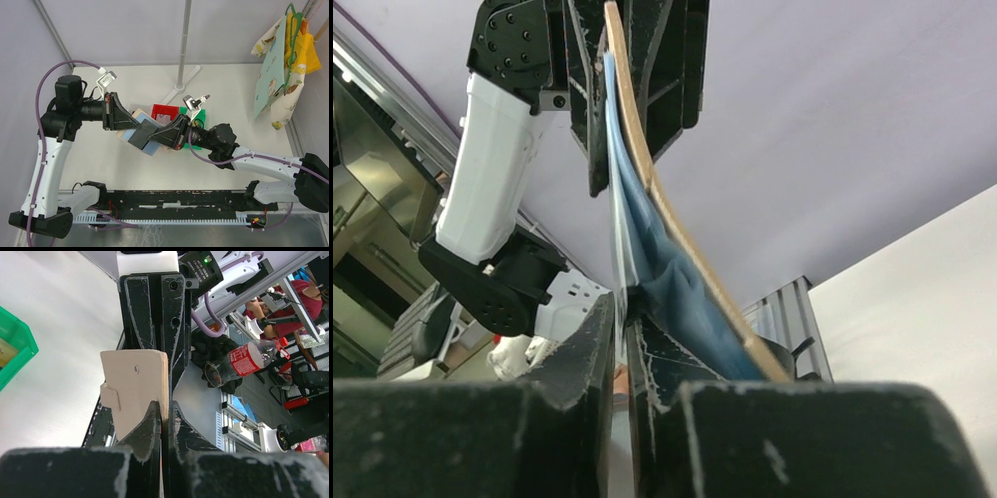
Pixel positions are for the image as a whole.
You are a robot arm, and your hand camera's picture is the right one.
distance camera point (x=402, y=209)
About 69.9 cm from the camera.
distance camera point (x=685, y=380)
About 8.0 cm from the camera.
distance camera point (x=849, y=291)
About 64.5 cm from the camera.
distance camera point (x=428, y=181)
About 56.0 cm from the camera.
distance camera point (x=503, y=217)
About 38.4 cm from the camera.
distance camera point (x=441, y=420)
About 3.1 cm from the camera.
